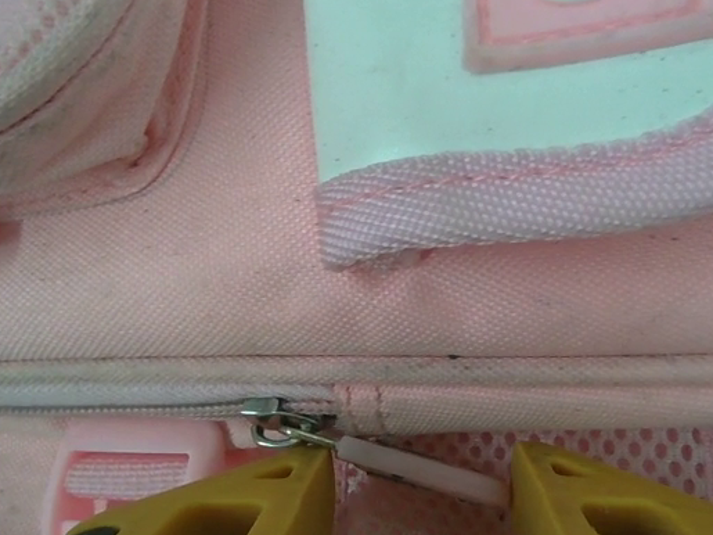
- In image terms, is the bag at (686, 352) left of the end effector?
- No.
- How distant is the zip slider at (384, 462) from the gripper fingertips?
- Around 10mm.
